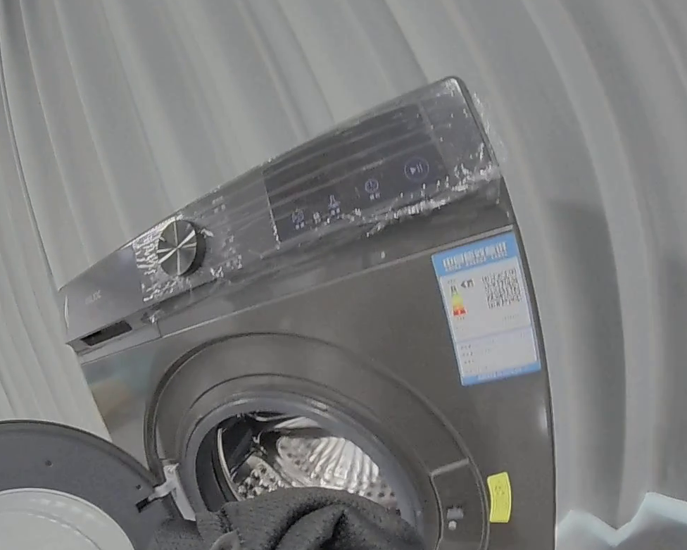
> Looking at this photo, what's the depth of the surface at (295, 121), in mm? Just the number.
872
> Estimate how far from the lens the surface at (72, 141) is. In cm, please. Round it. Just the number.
92
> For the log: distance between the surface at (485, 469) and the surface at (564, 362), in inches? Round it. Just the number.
21
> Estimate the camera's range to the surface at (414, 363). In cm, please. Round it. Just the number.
32
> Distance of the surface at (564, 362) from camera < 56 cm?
no
